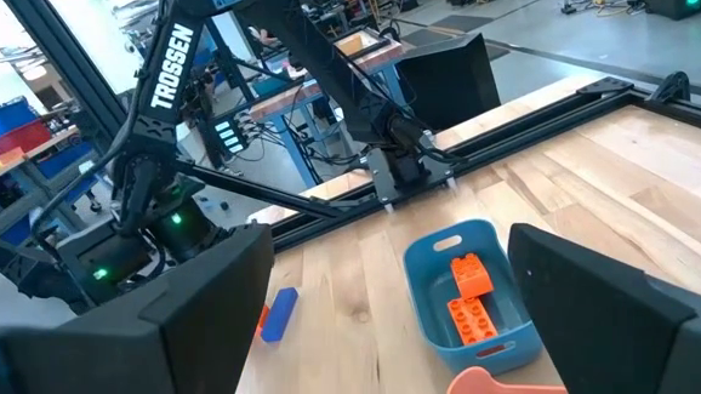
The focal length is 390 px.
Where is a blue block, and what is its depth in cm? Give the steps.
Position in the image: (272, 332)
Edge pixels: (268, 342), (291, 288)
Size in pixels = sqrt((291 - 268)^2 + (342 - 288)^2) = 59 px
Physical size: about 7.5 cm
Distance from the camera = focal length * physical size / size in pixels = 390 * 7.5 / 59 = 49.6 cm
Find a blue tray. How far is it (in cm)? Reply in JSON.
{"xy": [503, 352], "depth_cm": 31.1}
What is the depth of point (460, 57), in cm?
232.7
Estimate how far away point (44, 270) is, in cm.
60.6
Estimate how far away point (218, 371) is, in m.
0.074
